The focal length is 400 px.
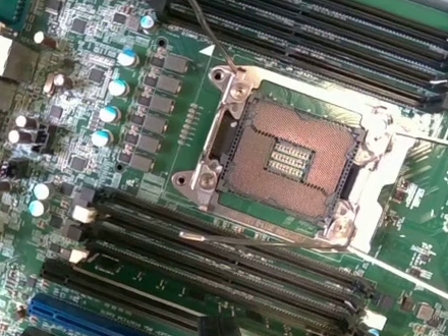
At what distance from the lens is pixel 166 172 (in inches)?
8.05

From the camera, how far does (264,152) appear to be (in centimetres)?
20.3

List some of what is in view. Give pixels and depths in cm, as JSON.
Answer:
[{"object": "motherboard", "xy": [430, 263], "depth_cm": 21.1}]

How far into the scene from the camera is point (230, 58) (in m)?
0.20

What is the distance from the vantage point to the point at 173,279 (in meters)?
0.20

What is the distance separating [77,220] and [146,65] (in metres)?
0.09

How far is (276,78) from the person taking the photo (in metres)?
0.20

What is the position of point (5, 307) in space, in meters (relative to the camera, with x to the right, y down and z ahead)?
(-0.120, 0.077, 0.207)

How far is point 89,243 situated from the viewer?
199 mm

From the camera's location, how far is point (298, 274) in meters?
0.21

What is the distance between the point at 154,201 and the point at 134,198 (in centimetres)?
1.1

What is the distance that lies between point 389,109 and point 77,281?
0.18 m

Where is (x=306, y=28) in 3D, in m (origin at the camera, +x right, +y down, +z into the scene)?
(0.040, -0.068, 0.201)

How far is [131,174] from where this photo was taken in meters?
0.20

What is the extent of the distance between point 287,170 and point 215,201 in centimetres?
4.0
